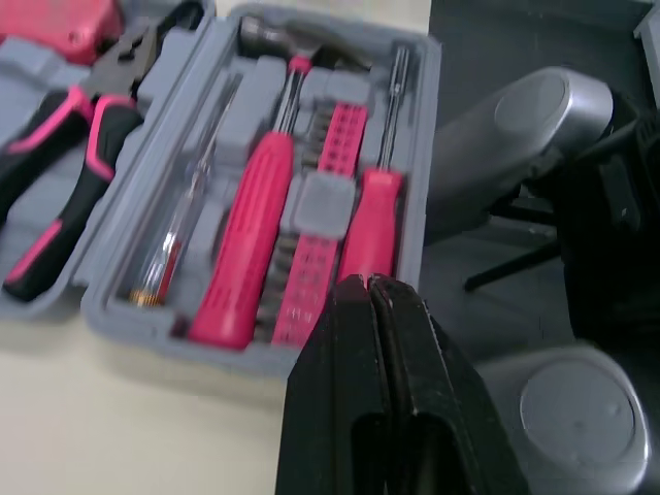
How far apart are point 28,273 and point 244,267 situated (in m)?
0.08

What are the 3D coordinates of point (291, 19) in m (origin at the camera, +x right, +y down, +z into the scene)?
(-0.022, -0.127, 0.223)

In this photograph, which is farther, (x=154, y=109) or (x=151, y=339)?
(x=154, y=109)

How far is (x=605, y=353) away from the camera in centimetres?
24.6

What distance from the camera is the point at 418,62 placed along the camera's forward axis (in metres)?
0.22

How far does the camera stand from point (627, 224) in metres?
0.27

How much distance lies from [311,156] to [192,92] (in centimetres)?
6.6

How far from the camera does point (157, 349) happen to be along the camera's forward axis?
0.432ft

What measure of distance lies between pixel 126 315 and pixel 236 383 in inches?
1.82

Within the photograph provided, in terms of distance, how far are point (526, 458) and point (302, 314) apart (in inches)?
7.39

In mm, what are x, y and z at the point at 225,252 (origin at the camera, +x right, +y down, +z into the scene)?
(-41, 2, 156)

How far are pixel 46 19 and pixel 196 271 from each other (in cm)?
16.3

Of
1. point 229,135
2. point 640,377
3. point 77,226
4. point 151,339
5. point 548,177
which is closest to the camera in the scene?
point 151,339

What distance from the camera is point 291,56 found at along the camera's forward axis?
0.696 feet

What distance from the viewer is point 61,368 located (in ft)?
0.48

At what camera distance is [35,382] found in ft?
0.47

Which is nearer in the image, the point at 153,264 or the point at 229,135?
the point at 153,264

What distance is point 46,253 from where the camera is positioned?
0.15 m

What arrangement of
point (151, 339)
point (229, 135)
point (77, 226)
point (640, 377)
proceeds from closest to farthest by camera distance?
point (151, 339), point (77, 226), point (229, 135), point (640, 377)

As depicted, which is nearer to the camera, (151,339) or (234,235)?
(151,339)

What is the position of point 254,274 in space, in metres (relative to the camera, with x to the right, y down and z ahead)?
(-0.029, 0.010, 0.152)

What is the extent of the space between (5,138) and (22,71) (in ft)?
0.15

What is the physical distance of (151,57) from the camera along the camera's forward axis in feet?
0.67
